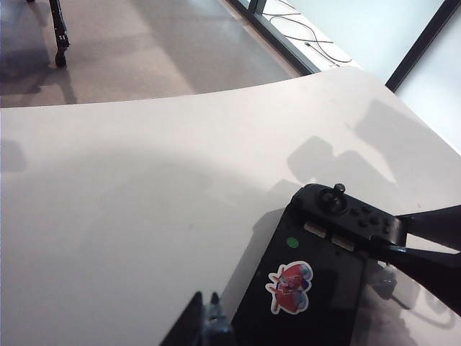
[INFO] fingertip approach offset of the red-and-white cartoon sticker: 12 centimeters
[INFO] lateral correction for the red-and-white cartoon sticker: right
